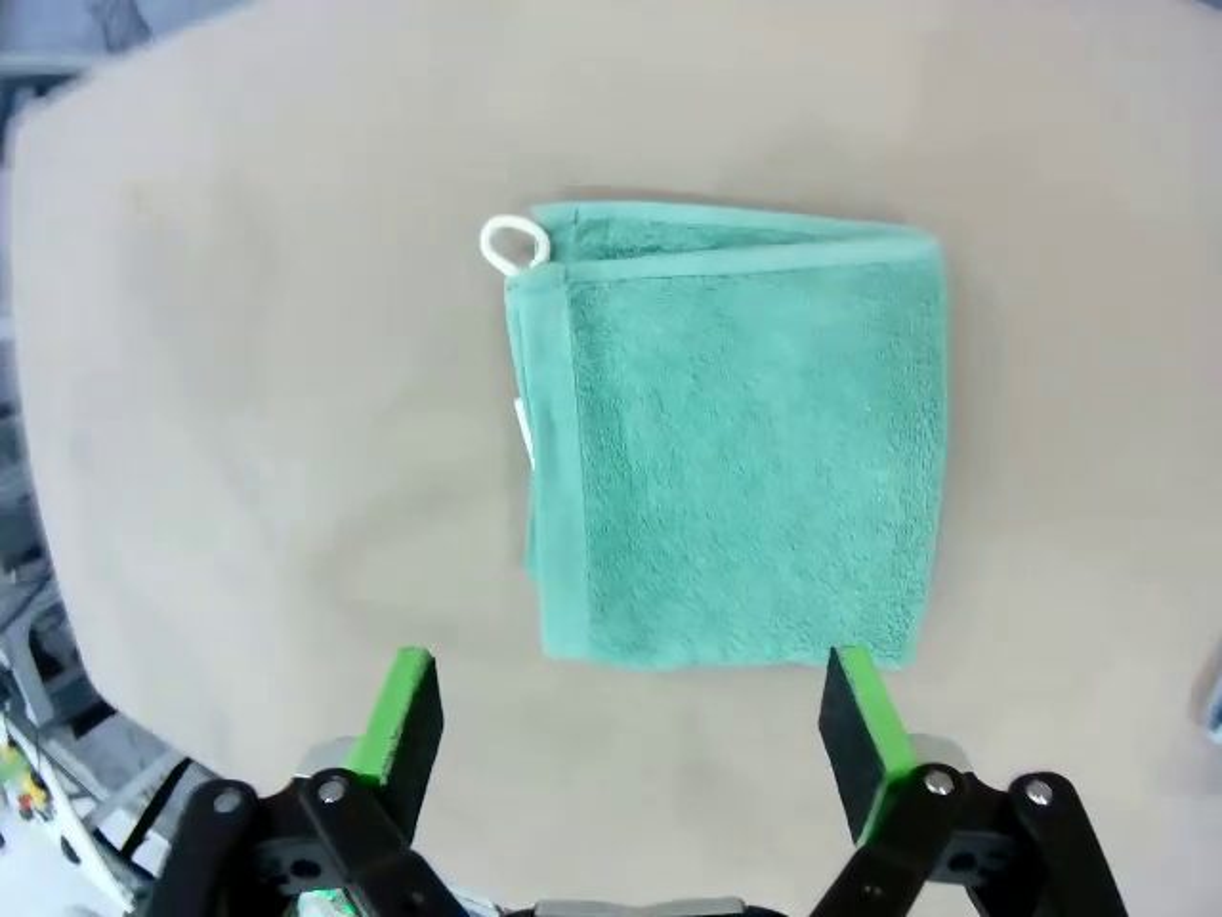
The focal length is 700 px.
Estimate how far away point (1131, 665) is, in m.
0.252
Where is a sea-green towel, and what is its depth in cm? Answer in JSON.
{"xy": [737, 430], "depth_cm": 27.5}
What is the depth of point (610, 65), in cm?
25.3
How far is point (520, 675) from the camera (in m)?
0.360
